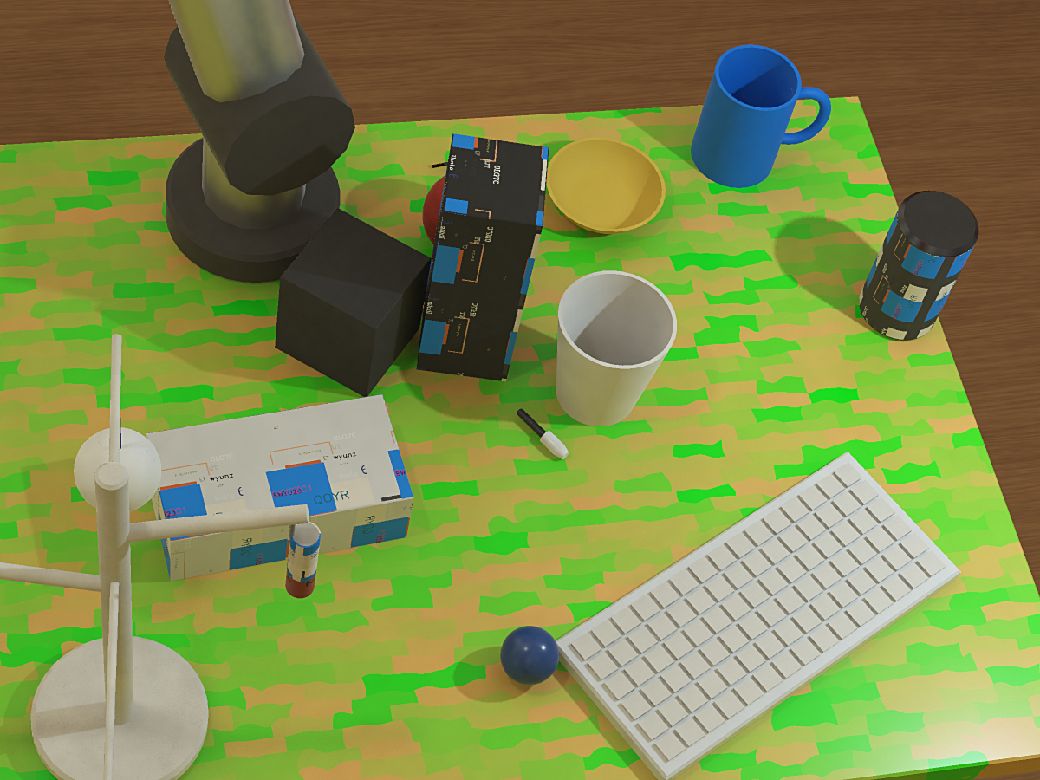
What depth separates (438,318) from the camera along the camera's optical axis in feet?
5.331

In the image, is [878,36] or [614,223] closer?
[614,223]

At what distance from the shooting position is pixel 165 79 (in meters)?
2.982

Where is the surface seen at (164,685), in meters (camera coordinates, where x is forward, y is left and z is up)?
(1.488, 0.248, -0.206)

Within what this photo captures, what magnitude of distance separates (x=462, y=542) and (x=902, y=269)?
417 millimetres

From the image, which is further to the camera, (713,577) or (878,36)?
(878,36)

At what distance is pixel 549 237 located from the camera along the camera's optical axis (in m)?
1.777

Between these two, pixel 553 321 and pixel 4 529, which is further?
pixel 553 321

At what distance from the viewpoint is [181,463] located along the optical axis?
5.047ft

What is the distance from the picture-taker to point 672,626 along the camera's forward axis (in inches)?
61.69

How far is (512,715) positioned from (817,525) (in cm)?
28.6

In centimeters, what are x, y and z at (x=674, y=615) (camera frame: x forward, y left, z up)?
(157.2, -11.4, -16.6)

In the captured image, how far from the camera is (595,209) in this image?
179.5cm

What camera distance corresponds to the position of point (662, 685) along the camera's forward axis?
1538 millimetres

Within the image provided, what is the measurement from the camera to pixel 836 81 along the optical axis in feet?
10.367

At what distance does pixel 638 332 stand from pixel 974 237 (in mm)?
276

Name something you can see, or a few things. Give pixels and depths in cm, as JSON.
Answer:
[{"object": "cup", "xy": [611, 335], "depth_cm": 168.6}, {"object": "keyboard", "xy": [753, 615], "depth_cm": 158.1}]

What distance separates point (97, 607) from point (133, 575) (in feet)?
0.119
